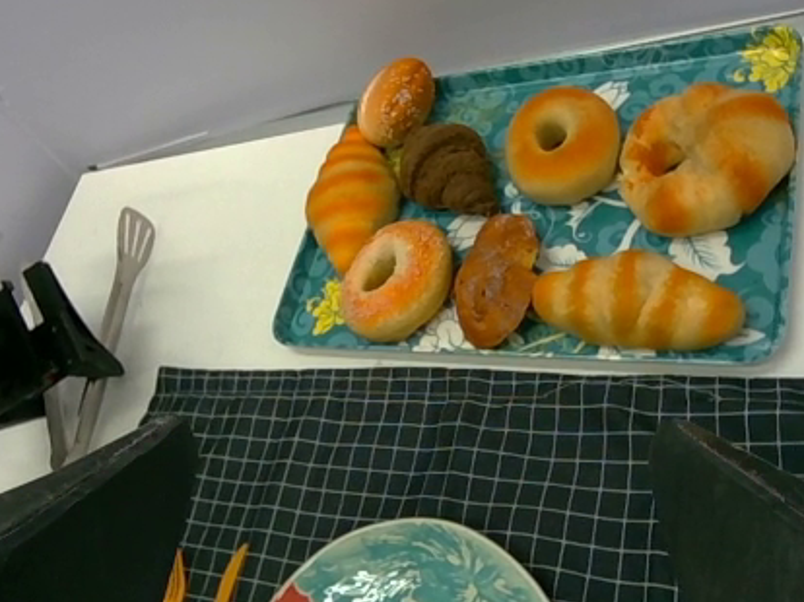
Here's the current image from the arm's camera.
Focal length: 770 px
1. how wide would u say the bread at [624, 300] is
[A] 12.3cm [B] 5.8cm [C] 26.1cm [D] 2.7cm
[B]
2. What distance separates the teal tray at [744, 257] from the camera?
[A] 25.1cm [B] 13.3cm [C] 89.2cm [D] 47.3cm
[D]
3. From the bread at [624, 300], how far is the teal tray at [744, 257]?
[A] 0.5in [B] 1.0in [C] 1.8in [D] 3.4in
[D]
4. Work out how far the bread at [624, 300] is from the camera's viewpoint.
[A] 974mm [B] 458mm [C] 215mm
[B]
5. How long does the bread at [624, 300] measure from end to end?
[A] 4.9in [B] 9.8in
[A]
